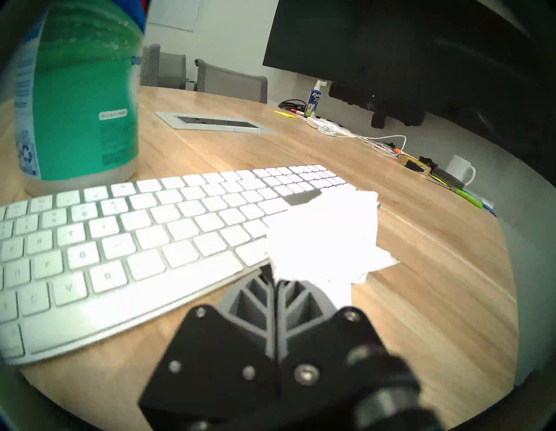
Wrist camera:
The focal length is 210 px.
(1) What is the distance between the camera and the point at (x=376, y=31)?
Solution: Maybe 77.6 cm.
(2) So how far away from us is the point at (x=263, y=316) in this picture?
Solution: 8.2 cm, roughly.
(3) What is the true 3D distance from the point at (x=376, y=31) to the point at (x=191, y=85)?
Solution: Approximately 209.1 cm.
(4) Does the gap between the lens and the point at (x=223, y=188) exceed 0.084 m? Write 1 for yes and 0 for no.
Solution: 1
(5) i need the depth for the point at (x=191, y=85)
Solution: Depth: 219.9 cm.
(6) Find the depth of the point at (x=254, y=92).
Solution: Somewhere near 115.7 cm.
